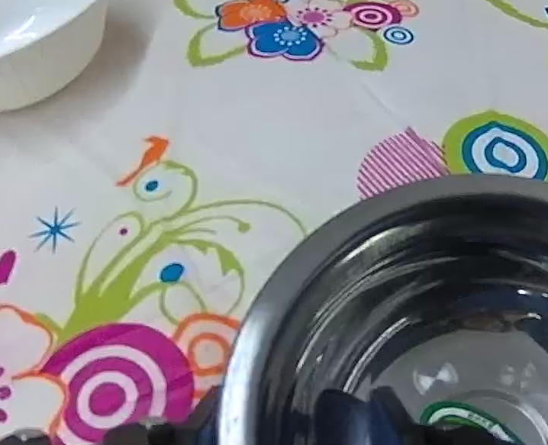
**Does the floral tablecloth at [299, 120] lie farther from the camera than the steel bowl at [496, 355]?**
Yes

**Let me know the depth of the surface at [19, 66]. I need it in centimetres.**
21.8

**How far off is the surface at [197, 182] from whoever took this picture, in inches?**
8.5

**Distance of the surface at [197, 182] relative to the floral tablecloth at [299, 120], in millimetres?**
51

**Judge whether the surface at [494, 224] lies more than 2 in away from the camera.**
Yes

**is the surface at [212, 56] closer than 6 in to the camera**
No

